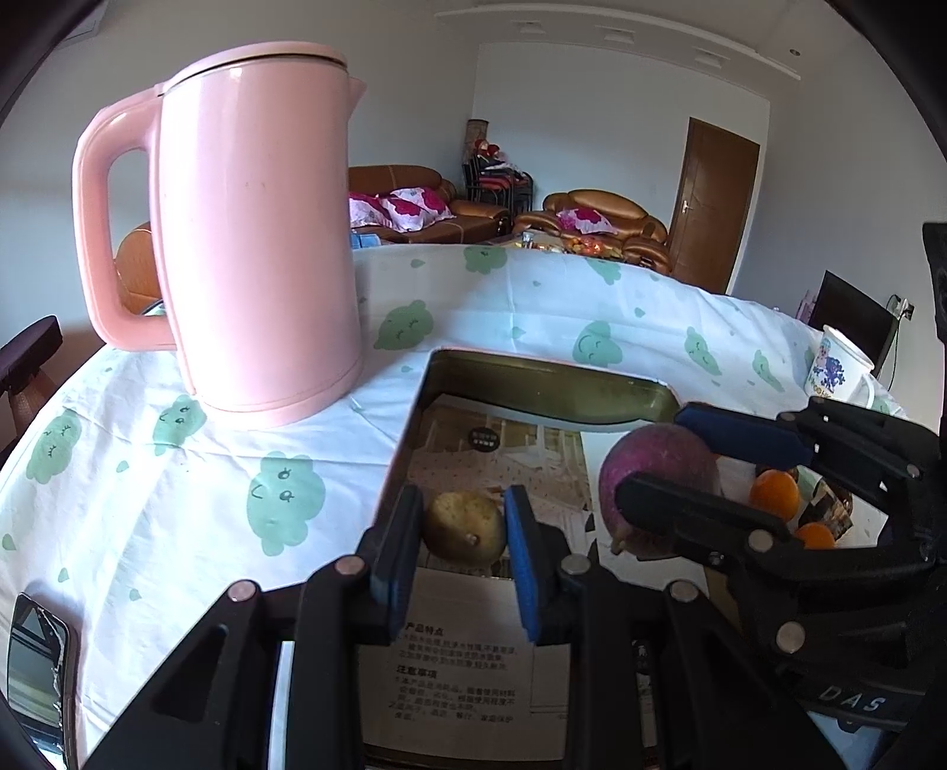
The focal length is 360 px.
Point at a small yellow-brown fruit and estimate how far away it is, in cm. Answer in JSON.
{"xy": [465, 528], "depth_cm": 10.5}
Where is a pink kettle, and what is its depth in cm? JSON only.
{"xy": [255, 237], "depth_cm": 14.9}
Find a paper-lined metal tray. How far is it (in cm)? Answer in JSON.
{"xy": [551, 385], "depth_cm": 21.4}
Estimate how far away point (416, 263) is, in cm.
32.5
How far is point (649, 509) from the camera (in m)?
0.092
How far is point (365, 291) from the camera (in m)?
0.315
